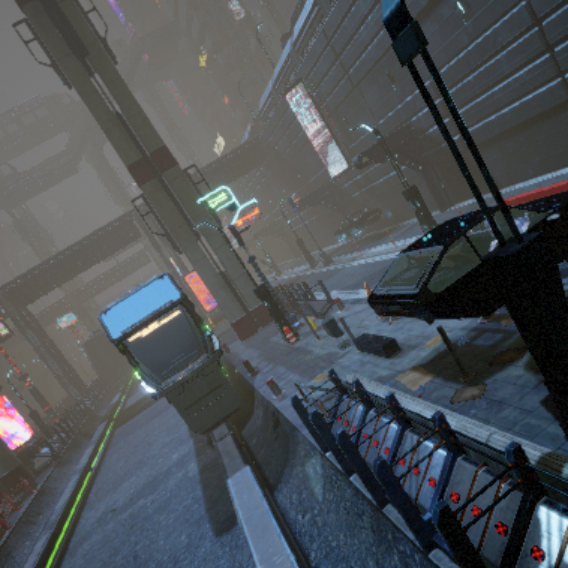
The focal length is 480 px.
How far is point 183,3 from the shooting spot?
7133 cm

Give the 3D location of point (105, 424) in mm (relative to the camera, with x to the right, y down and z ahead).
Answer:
(-10901, 8722, 28779)

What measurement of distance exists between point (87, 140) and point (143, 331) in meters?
73.2

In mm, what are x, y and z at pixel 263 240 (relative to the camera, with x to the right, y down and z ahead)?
(-2851, -5586, 66511)

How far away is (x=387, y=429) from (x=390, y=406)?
2.15 feet

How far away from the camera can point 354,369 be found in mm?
11866

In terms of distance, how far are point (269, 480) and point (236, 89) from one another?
7015 centimetres

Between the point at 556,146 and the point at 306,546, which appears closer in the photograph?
the point at 306,546

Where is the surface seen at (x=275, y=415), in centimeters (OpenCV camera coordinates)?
(-25, 369, 1294)

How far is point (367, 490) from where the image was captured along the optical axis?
6242mm

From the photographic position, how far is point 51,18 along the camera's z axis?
2295 cm

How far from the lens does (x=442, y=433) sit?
5.13 metres

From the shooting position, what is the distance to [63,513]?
16.6 m

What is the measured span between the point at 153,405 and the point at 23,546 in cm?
1366

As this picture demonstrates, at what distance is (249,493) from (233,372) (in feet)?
38.6

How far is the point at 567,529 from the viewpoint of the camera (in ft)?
11.9

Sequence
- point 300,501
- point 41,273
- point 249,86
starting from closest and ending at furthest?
point 300,501, point 41,273, point 249,86

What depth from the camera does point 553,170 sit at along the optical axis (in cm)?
1990

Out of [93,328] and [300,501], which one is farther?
[93,328]

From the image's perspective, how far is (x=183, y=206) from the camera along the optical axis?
2440 centimetres

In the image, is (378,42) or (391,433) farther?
(378,42)

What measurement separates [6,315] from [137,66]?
54402 mm

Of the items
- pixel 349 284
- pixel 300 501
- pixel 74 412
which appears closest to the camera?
pixel 300 501
